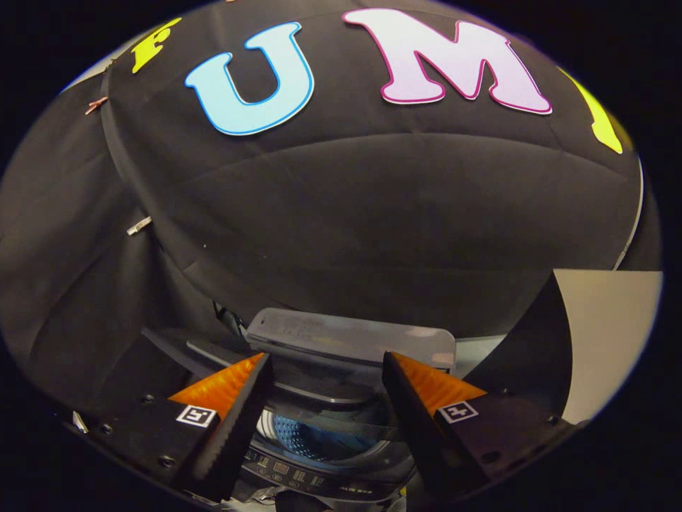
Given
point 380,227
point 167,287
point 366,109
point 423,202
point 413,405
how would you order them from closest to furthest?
point 413,405
point 366,109
point 423,202
point 380,227
point 167,287

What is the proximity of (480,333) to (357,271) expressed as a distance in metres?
0.547

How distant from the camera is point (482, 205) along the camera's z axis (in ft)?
1.305

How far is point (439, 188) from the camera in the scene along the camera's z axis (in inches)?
16.09

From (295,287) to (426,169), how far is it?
584 mm

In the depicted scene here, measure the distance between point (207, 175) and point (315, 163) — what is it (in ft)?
1.064

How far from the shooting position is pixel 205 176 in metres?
0.530

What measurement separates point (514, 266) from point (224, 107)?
32.14 inches

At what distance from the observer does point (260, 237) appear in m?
0.646

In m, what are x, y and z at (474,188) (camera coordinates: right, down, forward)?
(0.260, -0.153, 0.382)

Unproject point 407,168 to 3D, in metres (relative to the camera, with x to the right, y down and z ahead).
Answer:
(0.127, -0.191, 0.401)

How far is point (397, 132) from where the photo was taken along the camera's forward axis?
0.355 m

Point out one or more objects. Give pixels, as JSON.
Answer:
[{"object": "washing machine", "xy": [322, 455]}]

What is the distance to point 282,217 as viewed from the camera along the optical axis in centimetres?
57.3

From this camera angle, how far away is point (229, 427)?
57 mm

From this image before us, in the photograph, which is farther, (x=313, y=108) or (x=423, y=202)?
(x=423, y=202)

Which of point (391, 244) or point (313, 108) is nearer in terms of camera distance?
point (313, 108)

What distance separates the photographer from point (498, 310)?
0.594m
